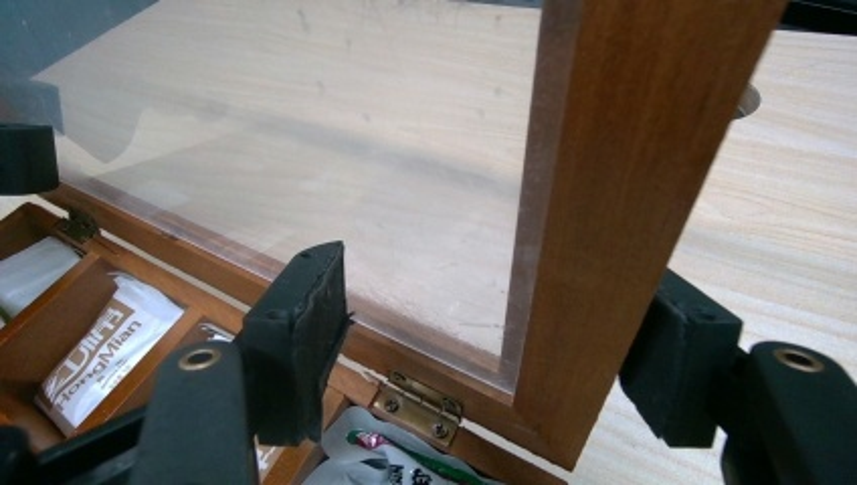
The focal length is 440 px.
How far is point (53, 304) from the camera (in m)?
0.166
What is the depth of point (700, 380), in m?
0.069
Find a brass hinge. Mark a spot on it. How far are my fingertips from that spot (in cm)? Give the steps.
Where the fingertips would meet: at (462, 275), depth ~ 11.2 cm
Brass hinge: at (409, 405), depth ~ 12.3 cm
Forward = object depth - fingertip depth = 12.3 - 11.2 = 1.1 cm
Right of the fingertips ~ -1.4 cm
Down from the fingertips ~ 3.7 cm
Distance = sqrt(forward**2 + right**2 + down**2) = sqrt(1.1**2 + (-1.4)**2 + 3.7**2) = 4.1 cm
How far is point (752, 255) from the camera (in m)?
0.194
